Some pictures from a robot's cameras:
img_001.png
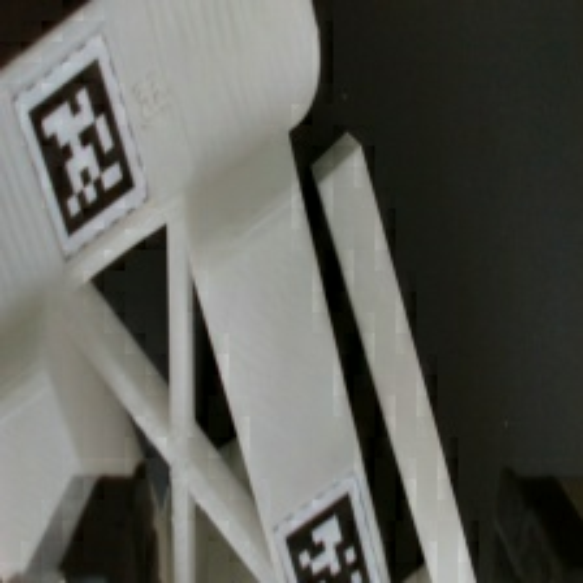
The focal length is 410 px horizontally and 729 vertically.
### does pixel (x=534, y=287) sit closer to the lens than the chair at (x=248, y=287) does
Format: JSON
{"result": false}

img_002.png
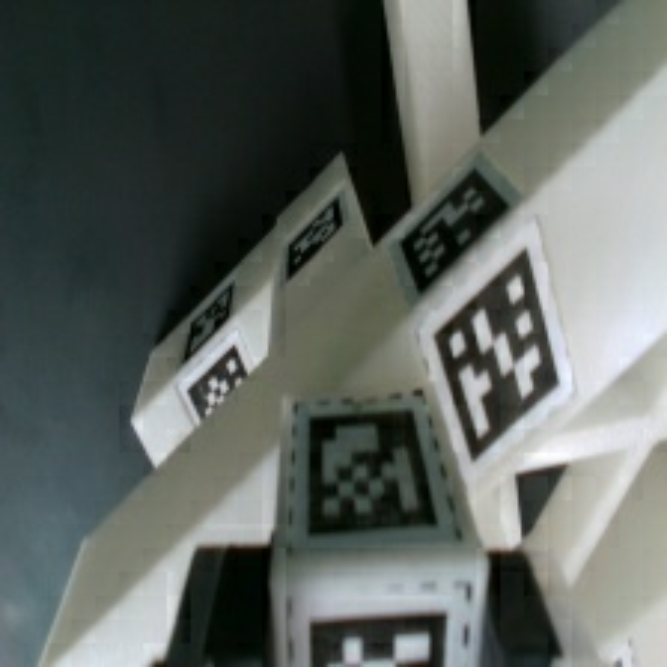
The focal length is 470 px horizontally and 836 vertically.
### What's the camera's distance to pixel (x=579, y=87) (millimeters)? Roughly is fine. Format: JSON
{"result_mm": 106}

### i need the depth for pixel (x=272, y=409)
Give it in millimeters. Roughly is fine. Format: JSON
{"result_mm": 109}

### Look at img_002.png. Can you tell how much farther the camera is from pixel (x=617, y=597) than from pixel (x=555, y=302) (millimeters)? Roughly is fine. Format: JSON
{"result_mm": 34}

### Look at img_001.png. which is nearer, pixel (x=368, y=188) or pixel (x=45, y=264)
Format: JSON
{"result": "pixel (x=45, y=264)"}

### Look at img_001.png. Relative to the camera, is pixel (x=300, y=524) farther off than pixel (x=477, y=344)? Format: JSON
{"result": false}

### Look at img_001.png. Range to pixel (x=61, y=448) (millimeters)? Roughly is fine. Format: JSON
{"result_mm": 105}

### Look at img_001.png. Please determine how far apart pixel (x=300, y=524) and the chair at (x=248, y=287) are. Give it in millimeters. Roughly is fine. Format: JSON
{"result_mm": 42}

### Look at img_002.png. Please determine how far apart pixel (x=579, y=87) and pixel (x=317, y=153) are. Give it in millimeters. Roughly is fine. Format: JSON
{"result_mm": 100}

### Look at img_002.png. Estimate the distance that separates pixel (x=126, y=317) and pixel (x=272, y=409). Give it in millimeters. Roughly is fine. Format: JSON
{"result_mm": 110}

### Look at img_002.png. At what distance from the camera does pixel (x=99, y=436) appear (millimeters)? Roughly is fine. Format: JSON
{"result_mm": 202}

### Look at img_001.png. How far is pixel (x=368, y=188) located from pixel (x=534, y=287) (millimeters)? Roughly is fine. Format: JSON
{"result_mm": 108}

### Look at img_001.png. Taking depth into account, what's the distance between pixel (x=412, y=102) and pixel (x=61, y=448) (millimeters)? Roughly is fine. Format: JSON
{"result_mm": 164}

